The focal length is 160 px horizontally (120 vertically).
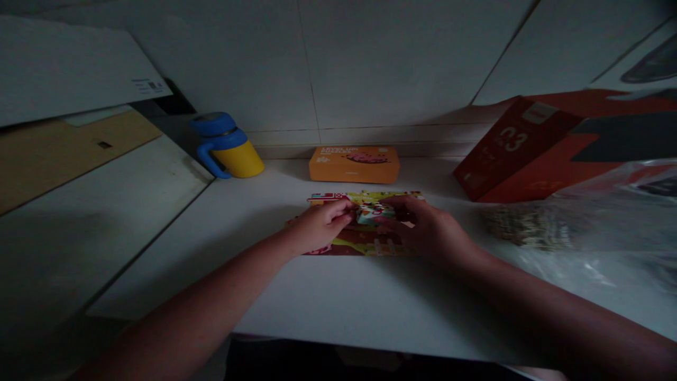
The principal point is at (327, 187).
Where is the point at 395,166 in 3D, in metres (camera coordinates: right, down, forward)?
(0.165, -0.069, 0.396)

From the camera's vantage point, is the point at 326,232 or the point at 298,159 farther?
the point at 298,159

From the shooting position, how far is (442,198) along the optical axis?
14.74 inches

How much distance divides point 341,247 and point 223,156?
0.40 meters

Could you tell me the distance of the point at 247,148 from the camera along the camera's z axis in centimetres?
43.7

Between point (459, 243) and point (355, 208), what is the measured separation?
0.15 m

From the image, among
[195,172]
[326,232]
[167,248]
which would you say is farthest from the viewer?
[195,172]

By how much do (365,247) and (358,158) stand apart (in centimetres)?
27.1

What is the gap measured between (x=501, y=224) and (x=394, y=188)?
201 mm

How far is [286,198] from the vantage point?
410 mm

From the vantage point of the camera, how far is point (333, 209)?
26.8 centimetres

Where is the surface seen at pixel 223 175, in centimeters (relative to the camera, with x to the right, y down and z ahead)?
(-27.2, -4.4, 42.8)

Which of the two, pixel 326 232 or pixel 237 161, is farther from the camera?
pixel 237 161

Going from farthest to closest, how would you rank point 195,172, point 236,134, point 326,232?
1. point 195,172
2. point 236,134
3. point 326,232

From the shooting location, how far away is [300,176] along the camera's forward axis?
468mm

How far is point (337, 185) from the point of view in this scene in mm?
427

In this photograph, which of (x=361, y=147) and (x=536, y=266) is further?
(x=361, y=147)

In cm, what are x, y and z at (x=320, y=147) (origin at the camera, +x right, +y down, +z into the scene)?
(-2.2, -15.9, 48.6)

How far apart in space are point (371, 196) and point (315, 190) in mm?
140

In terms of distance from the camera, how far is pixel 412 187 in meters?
0.41

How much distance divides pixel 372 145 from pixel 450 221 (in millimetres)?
347

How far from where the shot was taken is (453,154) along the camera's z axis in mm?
476

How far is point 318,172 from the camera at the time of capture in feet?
1.38
